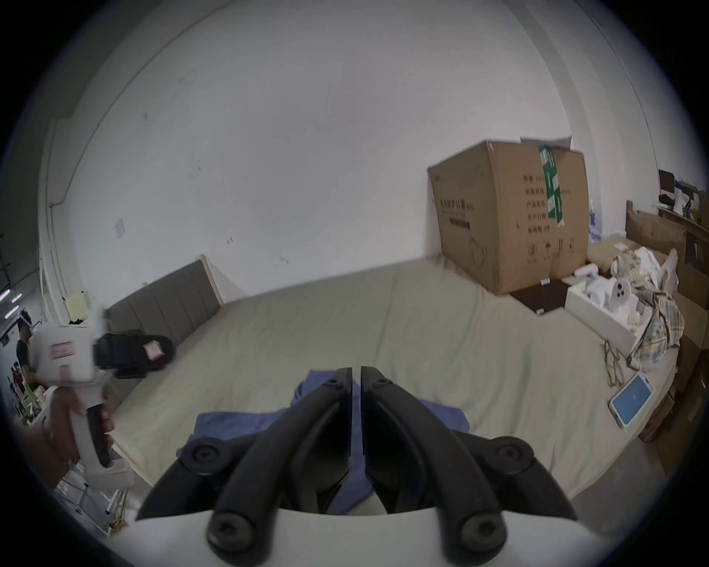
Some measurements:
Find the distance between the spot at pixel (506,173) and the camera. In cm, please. 45.9 cm.
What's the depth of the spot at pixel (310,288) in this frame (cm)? 112.3 cm.
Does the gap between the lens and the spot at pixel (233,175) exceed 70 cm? Yes.
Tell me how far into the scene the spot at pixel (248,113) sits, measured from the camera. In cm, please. 87.8 cm.
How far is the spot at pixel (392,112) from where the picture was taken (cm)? 89.1 cm.
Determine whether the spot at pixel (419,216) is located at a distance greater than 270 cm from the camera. No.
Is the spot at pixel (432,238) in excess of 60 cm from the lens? Yes.
